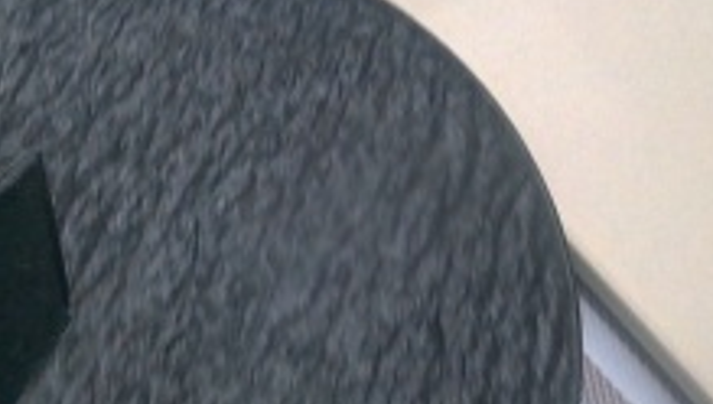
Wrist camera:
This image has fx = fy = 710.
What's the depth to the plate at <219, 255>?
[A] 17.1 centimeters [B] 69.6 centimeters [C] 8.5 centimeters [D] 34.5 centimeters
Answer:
[A] 17.1 centimeters
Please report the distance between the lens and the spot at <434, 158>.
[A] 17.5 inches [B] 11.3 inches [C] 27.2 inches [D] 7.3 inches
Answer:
[D] 7.3 inches
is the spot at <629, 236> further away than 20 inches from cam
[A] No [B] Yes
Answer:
[A] No
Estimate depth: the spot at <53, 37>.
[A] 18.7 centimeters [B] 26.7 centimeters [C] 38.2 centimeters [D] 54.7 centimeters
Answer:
[A] 18.7 centimeters
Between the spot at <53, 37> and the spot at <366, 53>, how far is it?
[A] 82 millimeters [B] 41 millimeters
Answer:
[A] 82 millimeters
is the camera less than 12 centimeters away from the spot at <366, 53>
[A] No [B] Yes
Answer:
[A] No
